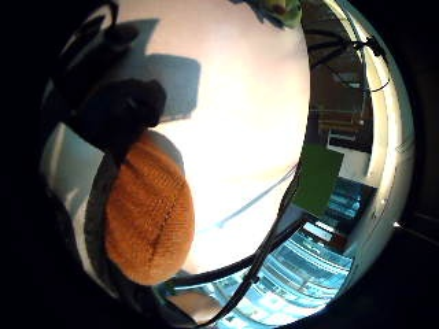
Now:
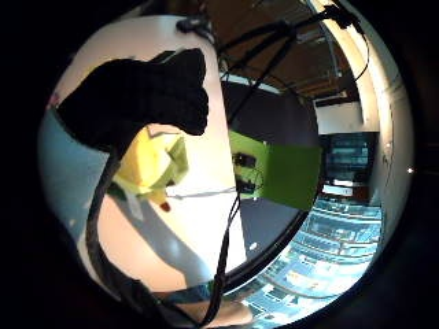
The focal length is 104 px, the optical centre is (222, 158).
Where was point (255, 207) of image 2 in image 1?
hidden
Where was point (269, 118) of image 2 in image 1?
hidden
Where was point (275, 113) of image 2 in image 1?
hidden
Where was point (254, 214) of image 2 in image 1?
hidden
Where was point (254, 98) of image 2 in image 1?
hidden
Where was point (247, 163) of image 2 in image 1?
hidden
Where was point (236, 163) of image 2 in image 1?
hidden
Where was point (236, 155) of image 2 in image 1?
hidden
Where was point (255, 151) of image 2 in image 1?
hidden
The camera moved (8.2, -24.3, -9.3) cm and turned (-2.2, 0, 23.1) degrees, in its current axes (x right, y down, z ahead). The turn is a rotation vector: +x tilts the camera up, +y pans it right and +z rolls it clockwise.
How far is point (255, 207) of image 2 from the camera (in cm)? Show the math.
In image 1: hidden, so can't triangulate
Estimated depth ≈ 140.1 cm
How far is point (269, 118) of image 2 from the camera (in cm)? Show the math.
In image 1: hidden, so can't triangulate
Estimated depth ≈ 145.8 cm
